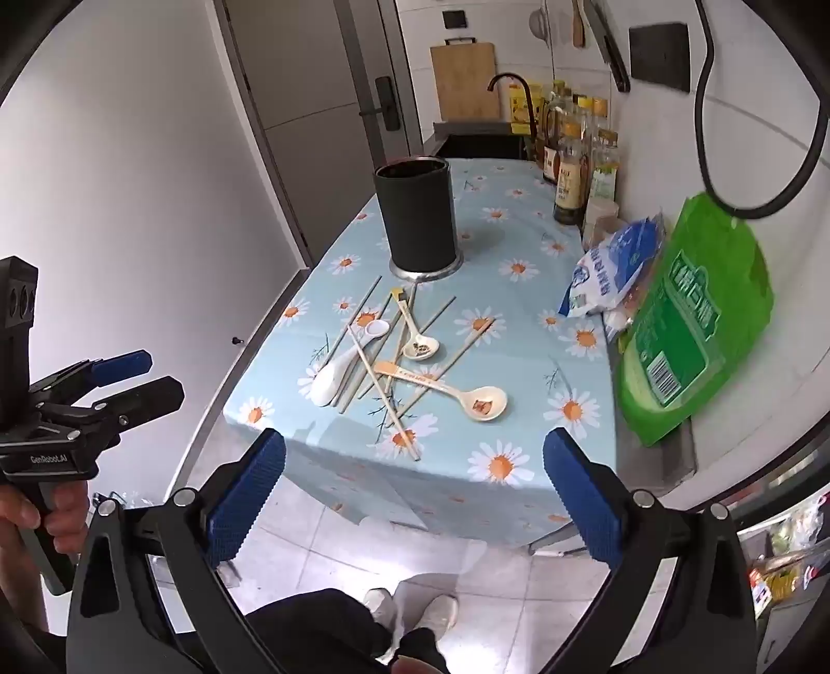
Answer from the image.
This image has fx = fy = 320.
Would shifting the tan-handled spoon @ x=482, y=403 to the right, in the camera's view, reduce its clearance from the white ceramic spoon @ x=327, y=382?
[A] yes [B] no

[B] no

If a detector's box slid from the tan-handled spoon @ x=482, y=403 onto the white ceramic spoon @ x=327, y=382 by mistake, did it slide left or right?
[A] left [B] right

[A] left

